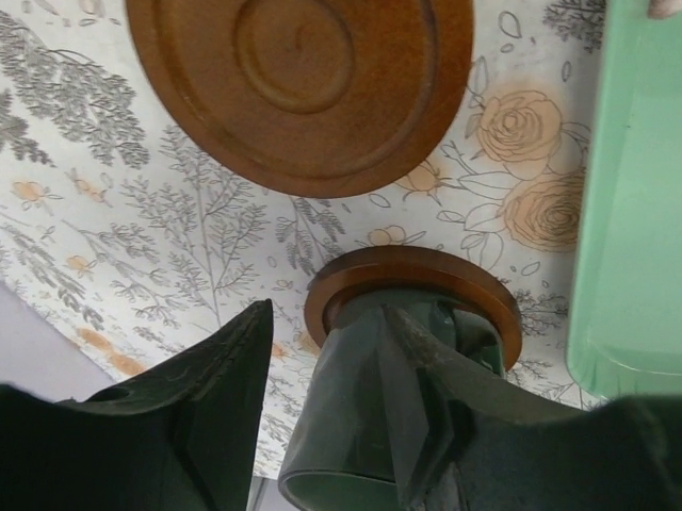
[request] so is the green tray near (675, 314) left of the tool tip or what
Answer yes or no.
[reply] No
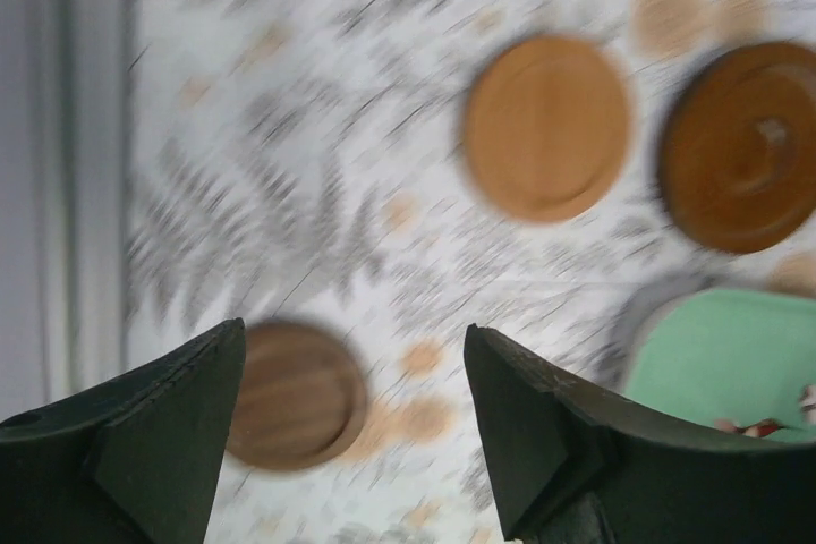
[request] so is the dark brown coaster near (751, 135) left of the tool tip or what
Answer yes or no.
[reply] No
